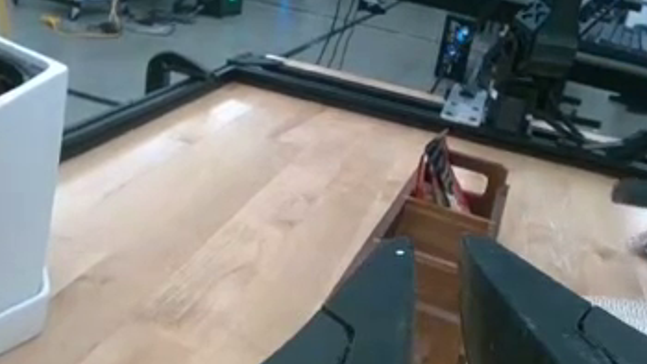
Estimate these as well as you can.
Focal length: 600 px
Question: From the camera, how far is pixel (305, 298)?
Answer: Maybe 401 mm.

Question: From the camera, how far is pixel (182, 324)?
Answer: Maybe 364 mm.

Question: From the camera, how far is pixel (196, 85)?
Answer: Maybe 716 mm.

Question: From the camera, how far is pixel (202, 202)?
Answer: Maybe 498 mm.

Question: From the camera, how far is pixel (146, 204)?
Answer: Maybe 482 mm.

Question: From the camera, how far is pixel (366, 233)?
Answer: Maybe 489 mm.

